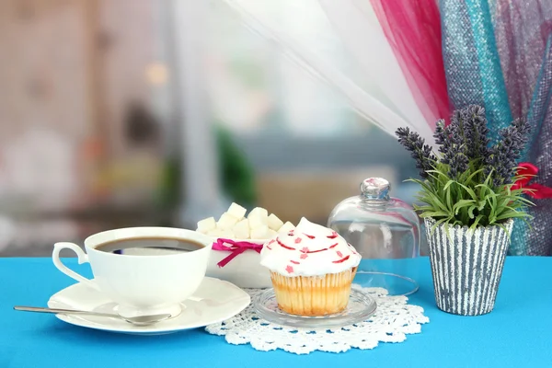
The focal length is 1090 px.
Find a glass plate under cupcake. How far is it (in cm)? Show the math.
Pixel: (327, 321)
Endpoints: (255, 311), (374, 312)
Span in the image = √((374 − 255)² + (312 − 311)²) = 119 px
Real span ≈ 8.9 cm
Depth = focal length × real span ÷ span in the image = 1090 × 8.9 ÷ 119 = 81.5 cm
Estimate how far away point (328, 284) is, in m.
0.80
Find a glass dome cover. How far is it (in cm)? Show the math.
Pixel: (381, 236)
Endpoints: (361, 183), (405, 294)
Span in the image = √((405 − 361)² + (294 − 183)²) = 119 px
Real span ≈ 10.3 cm
Depth = focal length × real span ÷ span in the image = 1090 × 10.3 ÷ 119 = 94.3 cm
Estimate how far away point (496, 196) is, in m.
0.81
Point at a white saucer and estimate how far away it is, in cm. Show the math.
Pixel: (191, 316)
Endpoints: (50, 306), (250, 301)
Span in the image = √((250 − 50)² + (306 − 301)²) = 200 px
Real span ≈ 15.0 cm
Depth = focal length × real span ÷ span in the image = 1090 × 15.0 ÷ 200 = 81.8 cm
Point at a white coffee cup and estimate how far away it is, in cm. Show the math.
Pixel: (142, 270)
Endpoints: (53, 262), (204, 273)
Span in the image = √((204 − 53)² + (273 − 262)²) = 151 px
Real span ≈ 10.7 cm
Depth = focal length × real span ÷ span in the image = 1090 × 10.7 ÷ 151 = 77.2 cm
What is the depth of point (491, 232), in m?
0.81
